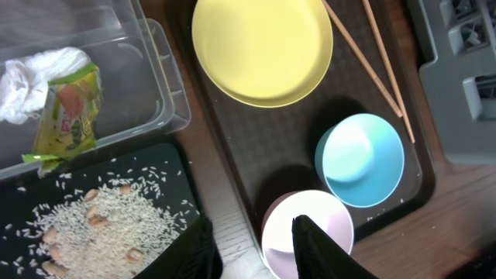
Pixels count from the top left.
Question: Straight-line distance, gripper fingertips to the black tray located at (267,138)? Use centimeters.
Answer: 25.0

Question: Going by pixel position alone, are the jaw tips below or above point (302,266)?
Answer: above

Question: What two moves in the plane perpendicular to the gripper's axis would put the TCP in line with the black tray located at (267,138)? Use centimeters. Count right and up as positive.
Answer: [2.4, -7.6]

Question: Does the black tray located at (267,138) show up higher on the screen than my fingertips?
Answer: yes

